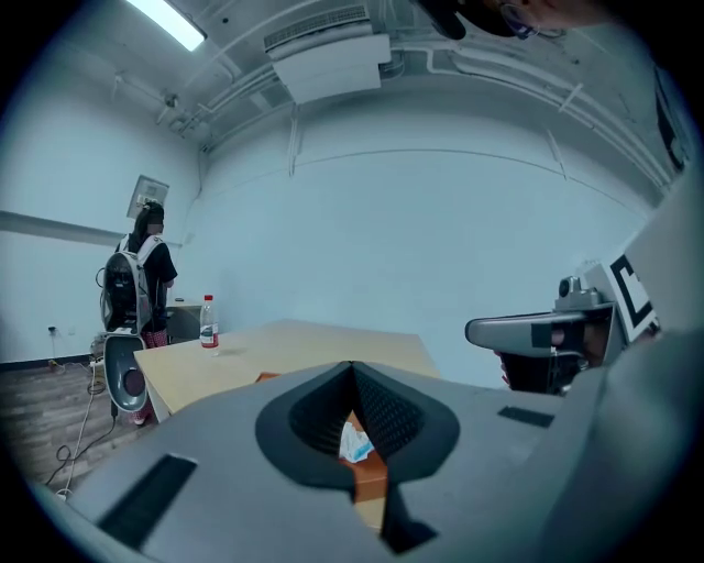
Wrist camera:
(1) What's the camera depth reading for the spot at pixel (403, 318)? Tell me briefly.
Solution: The depth is 1.09 meters.
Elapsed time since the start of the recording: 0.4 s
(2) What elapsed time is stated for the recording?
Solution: 0.4 s
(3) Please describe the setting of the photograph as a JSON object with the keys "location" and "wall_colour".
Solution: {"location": "indoor room", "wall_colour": "white"}
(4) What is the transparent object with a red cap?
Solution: A plastic bottle
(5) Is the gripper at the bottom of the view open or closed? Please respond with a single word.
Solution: Open
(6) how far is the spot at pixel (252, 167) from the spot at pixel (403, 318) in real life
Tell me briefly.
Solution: That's roughly 2.21 meters.
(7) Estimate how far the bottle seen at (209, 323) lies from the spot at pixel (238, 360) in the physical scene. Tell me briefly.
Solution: Best guess: 0.17 meters.
